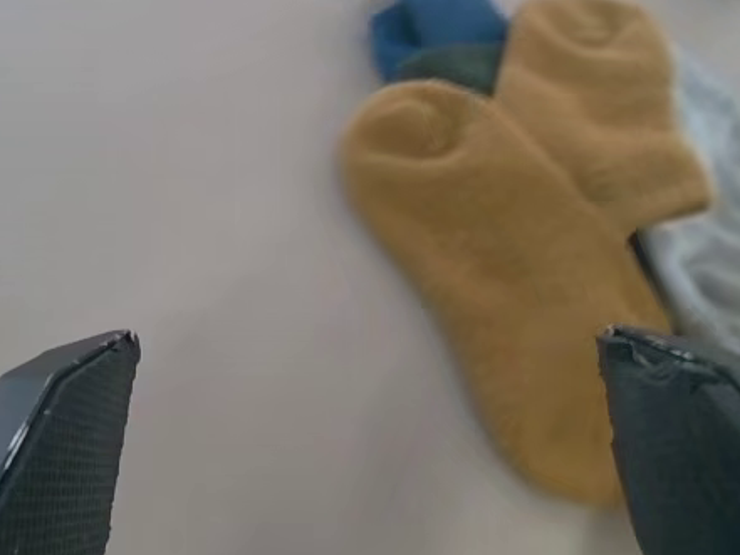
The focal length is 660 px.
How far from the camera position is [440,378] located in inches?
8.80

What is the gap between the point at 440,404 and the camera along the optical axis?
21.8 centimetres

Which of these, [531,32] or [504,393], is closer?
[504,393]

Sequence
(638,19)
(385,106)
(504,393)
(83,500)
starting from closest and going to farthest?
(83,500) → (504,393) → (385,106) → (638,19)

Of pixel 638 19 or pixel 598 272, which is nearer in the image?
pixel 598 272

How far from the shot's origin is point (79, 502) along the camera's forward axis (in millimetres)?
75

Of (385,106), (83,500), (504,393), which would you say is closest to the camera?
(83,500)

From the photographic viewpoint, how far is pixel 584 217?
0.25 metres

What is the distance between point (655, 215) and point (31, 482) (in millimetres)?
250

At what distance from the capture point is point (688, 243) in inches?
10.88

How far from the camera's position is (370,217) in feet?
0.83

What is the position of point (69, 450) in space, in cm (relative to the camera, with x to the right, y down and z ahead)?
(-3.4, 2.0, 7.2)

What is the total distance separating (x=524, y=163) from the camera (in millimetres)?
261

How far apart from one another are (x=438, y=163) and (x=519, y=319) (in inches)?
2.69

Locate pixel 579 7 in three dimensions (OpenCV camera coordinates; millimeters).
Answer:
(103, -133, 338)

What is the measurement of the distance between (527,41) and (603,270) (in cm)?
12.5

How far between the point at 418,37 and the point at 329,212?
0.11 metres

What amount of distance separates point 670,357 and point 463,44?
0.25 metres

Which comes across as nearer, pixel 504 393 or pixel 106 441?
pixel 106 441

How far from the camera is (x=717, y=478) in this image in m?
0.07

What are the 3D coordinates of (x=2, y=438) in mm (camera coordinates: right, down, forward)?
(-37, 16, 63)

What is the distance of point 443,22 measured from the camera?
1.018ft

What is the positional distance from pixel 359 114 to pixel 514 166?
2.50 inches
